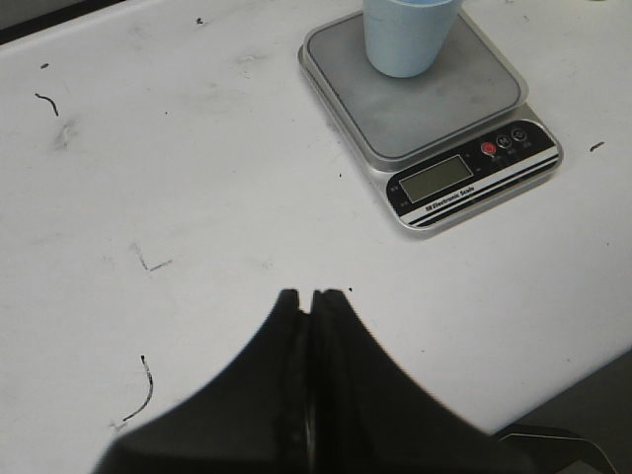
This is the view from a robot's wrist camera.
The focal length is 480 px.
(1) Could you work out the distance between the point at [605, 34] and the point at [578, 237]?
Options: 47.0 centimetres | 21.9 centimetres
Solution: 21.9 centimetres
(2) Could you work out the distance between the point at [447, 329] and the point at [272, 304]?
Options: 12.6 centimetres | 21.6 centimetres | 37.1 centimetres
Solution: 12.6 centimetres
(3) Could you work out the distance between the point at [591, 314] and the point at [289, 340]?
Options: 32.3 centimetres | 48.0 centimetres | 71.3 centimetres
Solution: 32.3 centimetres
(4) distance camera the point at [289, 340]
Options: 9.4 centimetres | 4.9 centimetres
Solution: 9.4 centimetres
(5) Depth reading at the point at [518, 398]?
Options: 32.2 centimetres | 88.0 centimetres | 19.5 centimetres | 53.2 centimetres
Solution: 32.2 centimetres
